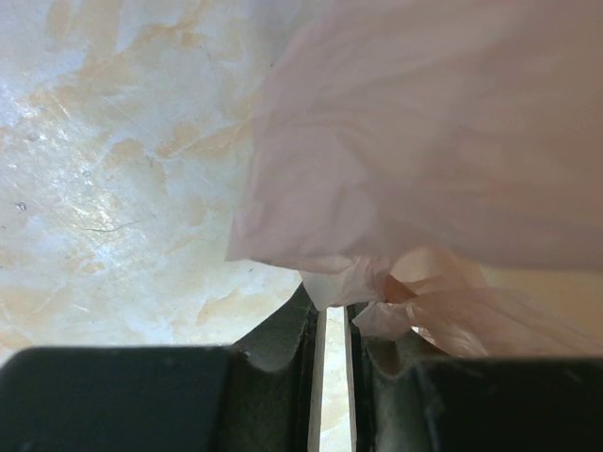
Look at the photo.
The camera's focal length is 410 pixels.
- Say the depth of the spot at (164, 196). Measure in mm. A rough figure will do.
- approximately 143 mm
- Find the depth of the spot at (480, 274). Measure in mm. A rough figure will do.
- approximately 177 mm
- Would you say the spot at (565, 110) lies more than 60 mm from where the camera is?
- yes
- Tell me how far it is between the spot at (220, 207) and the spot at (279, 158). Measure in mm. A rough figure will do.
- approximately 27 mm
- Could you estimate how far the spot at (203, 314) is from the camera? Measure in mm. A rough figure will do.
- approximately 171 mm
